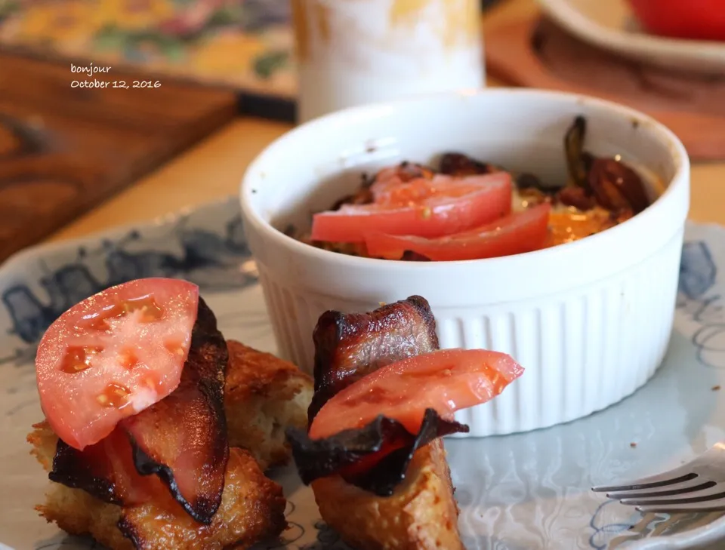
In terms of distance to the camera, between the toasted bread slice at 263,402 and the red tomato wedge at 418,390 the larger belongs to the toasted bread slice.
A gripper closing on the white ramekin at 495,300 needs an opening of about 9.9cm.
Seen from the camera, the white ramekin at 495,300 lies at a depth of 27.9cm.
